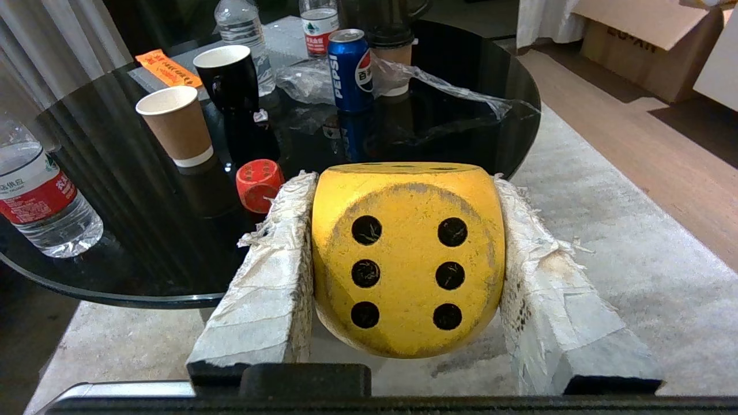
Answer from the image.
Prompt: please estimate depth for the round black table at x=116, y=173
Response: 0.556 m

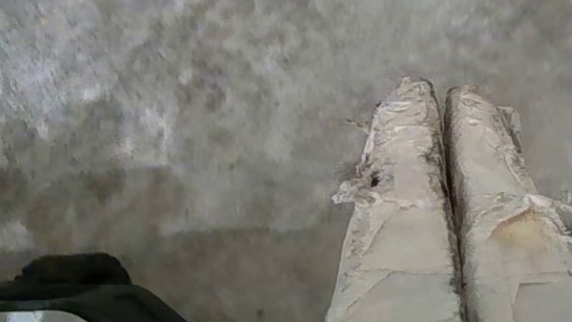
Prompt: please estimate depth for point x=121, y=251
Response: 0.661 m

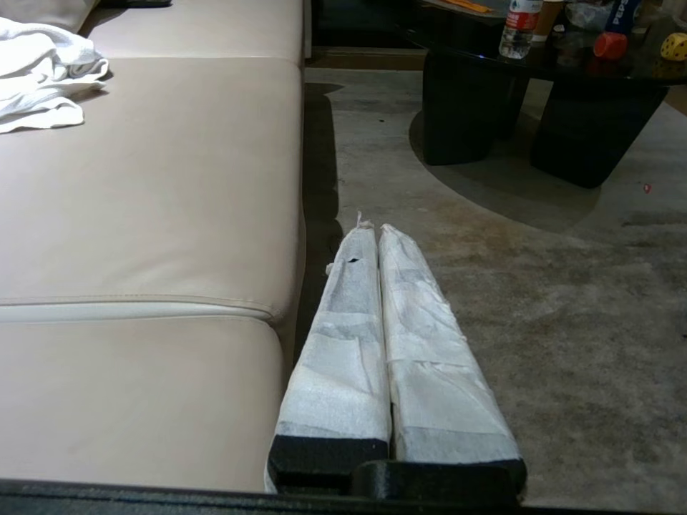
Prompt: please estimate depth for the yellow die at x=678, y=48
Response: 1.097 m

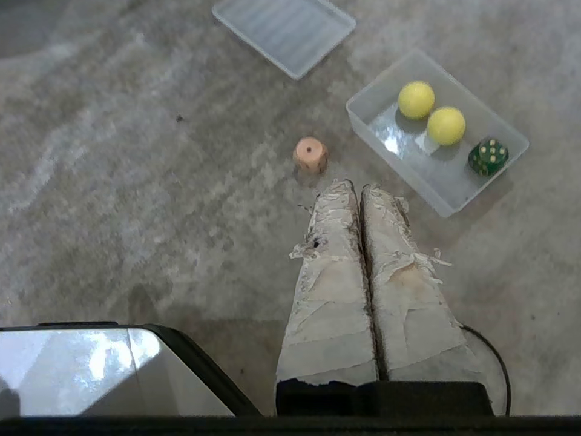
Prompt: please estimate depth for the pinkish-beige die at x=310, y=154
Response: 0.691 m

